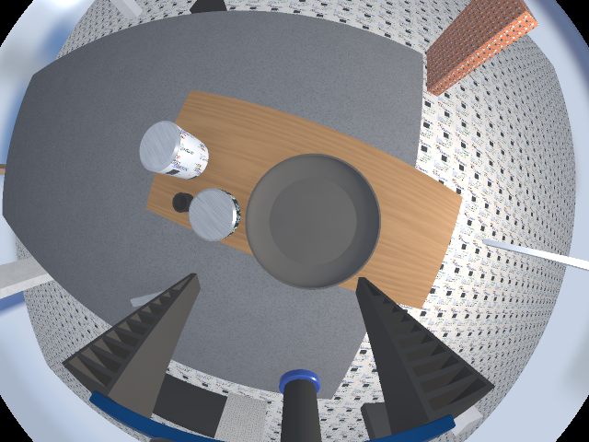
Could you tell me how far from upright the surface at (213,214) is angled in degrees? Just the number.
90
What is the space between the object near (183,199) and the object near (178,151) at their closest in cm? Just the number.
2.5
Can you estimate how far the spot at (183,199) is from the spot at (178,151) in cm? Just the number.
12.7
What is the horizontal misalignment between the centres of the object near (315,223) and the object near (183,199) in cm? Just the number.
22.8
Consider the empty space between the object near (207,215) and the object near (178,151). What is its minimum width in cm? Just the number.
3.4
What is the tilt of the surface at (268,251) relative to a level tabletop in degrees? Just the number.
26
